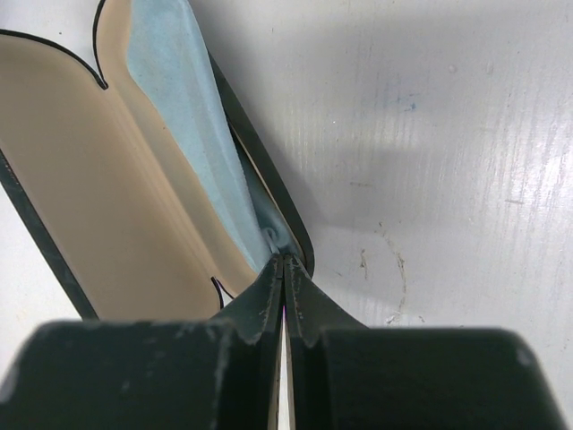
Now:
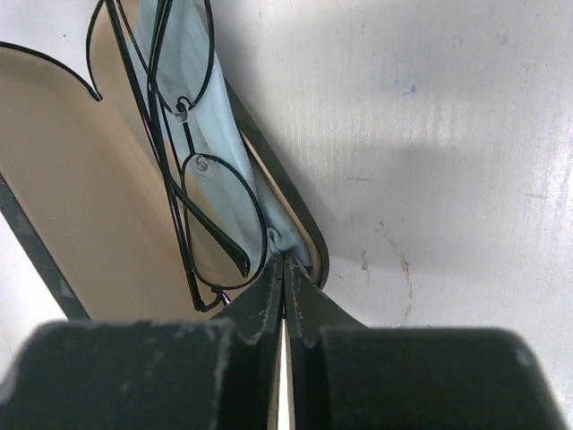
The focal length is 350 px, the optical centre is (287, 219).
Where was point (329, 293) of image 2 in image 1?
[329, 292]
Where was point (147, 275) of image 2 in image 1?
[155, 273]
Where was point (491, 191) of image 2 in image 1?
[477, 197]
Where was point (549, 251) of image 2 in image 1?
[524, 248]
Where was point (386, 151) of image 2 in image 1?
[386, 160]
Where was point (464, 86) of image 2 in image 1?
[457, 106]
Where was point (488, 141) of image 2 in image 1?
[476, 154]
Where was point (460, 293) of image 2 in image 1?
[449, 286]
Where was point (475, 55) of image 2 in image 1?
[467, 81]
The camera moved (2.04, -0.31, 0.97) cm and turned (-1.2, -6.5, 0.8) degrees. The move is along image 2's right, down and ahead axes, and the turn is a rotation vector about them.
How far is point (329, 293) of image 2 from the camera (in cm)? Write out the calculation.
Match in image 1: (329, 292)
Lens distortion: small
With the camera's turn undone = (329, 292) rotated by (1.2, 6.5, -0.8) degrees = (371, 285)
Shift in x = 371 - 329 = 42 px
Pixels from centre = 371 - 287 = 84 px
Depth = (focal length × move right - pixels from centre × move ahead) / shift = (350 × 2.04 - 84 × 0.97) / 42 = (714 - 81.48) / 42 = 632.52 / 42 = 15.1 cm
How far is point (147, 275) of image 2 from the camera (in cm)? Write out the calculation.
Match in image 1: (155, 273)
Lens distortion: small
With the camera's turn undone = (155, 273) rotated by (1.2, 6.5, -0.8) degrees = (200, 265)
Shift in x = 200 - 147 = 53 px
Pixels from centre = 200 - 287 = -87 px
Depth = (focal length × move right - pixels from centre × move ahead) / shift = (350 × 2.04 - (-87) × 0.97) / 53 = (714 - (-84.39)) / 53 = 798.39 / 53 = 15.1 cm
